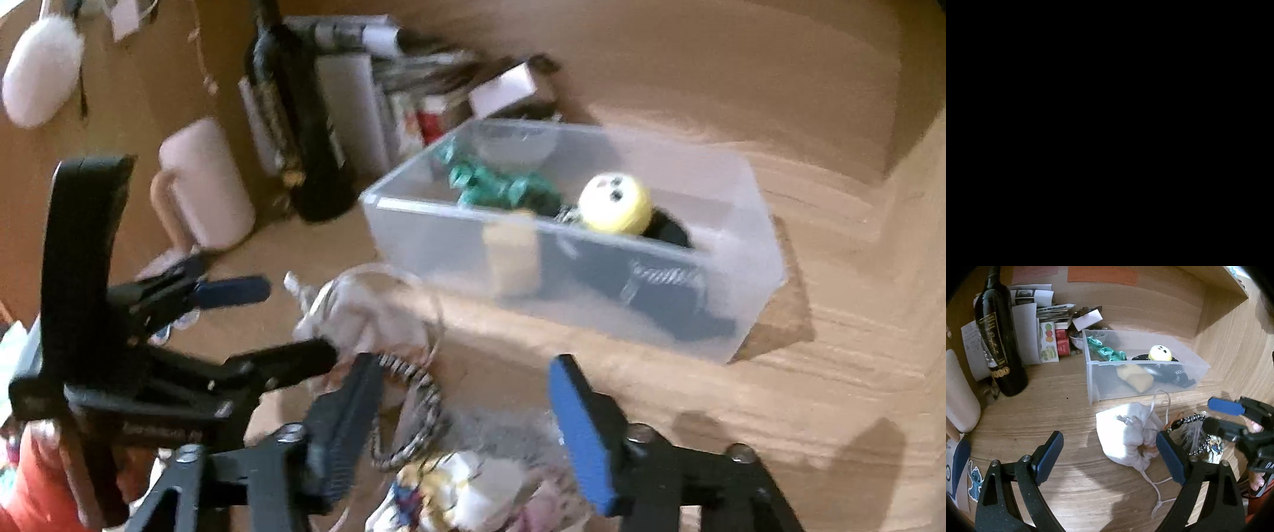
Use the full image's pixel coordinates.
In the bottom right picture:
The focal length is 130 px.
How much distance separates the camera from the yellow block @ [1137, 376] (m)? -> 0.179m.
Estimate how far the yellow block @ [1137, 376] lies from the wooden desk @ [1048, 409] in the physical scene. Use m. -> 0.139m.
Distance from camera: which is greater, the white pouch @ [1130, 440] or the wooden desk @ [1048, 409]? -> The wooden desk.
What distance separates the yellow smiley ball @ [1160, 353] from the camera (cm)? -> 21.1cm.
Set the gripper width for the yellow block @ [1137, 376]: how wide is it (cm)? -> 3.2cm.
